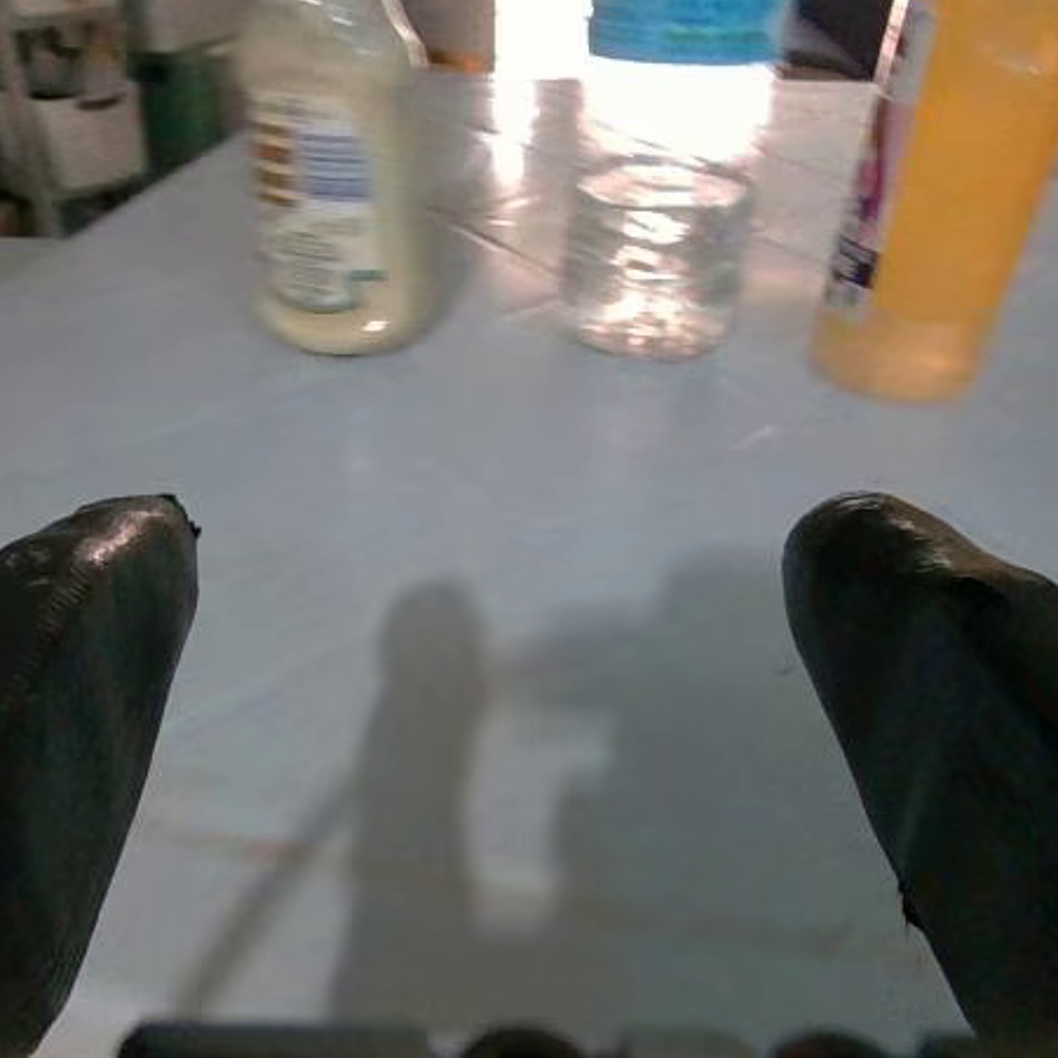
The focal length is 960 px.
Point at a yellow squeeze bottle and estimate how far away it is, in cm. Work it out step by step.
Pixel: (1002, 15)
Edge pixels: (873, 111), (1047, 180)
Apparent size = sqrt((1047 - 873)^2 + (180 - 111)^2) = 187 px
True size ≈ 5.0 cm
Distance = focal length * true size / apparent size = 960 * 5.0 / 187 = 25.7 cm
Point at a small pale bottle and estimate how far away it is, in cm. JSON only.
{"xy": [329, 50], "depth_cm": 26.3}
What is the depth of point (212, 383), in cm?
30.8
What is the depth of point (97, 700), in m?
0.08
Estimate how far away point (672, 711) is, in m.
0.19
